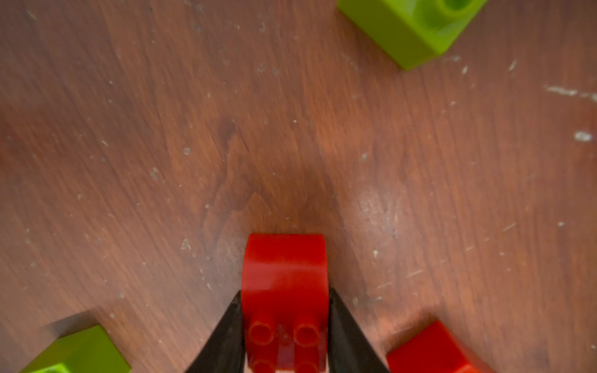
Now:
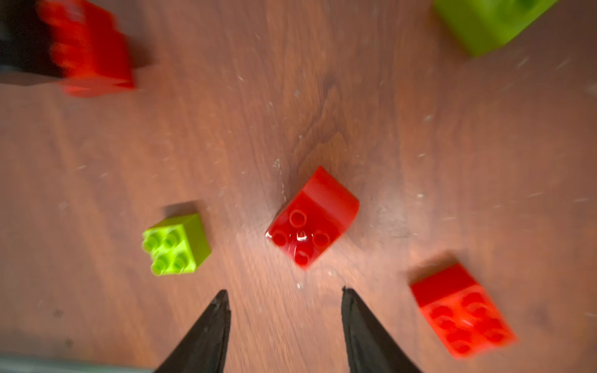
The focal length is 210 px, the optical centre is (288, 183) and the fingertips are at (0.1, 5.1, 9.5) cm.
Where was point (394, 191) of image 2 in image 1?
[343, 254]
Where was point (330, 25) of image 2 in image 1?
[208, 55]
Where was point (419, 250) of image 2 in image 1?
[389, 314]
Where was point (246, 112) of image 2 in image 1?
[125, 186]
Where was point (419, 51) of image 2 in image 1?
[334, 72]
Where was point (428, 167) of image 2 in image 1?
[378, 217]
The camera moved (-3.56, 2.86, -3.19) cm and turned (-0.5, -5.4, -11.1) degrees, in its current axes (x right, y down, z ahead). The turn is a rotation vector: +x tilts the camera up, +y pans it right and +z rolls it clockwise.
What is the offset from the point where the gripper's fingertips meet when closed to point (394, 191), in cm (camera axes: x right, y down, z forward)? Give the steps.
Same point in image 1: (343, 254)
Lens distortion: small
Without the rotation = (343, 254) rotated by (0.5, 5.4, 11.1) degrees = (349, 265)
Disparity in y = 265 - 191 = 74 px
Pixels from centre = 265 - 183 = 82 px
Depth = (focal length · move down - pixels from centre · move ahead) / disparity = (210 · 2.86 - 82 · (-3.19)) / 74 = (600.6 - (-261.58)) / 74 = 862.18 / 74 = 11.7 cm
Right of the camera = (x - centre x) · depth / focal length = (394 - 288) · 11.7 / 210 = 5.9 cm
Down from the camera = (y - centre y) · depth / focal length = (191 - 183) · 11.7 / 210 = 0.4 cm
From the fingertips = (right, down, depth) - fingertips = (5.9, 0.4, 11.7) - (0.1, 5.1, 9.5) = (5.8, -4.7, 2.2) cm
Is that point where the fingertips would close? no
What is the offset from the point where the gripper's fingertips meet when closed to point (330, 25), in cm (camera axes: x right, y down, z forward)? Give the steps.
Same point in image 1: (208, 55)
Lens distortion: small
Without the rotation = (208, 55) rotated by (0.5, 5.4, 11.1) degrees = (255, 45)
Disparity in x = 255 - 330 = -75 px
Pixels from centre = 255 - 288 = -33 px
Depth = (focal length · move right - pixels from centre · move ahead) / disparity = (210 · (-3.56) - (-33) · (-3.19)) / (-75) = (-747.6 - 105.27) / (-75) = -852.87 / (-75) = 11.4 cm
Right of the camera ≈ 2.3 cm
Down from the camera ≈ -8.0 cm
From the fingertips = (right, down, depth) - fingertips = (2.3, -8.0, 11.4) - (0.1, 5.1, 9.5) = (2.2, -13.1, 1.9) cm
Is that point where the fingertips would close? no
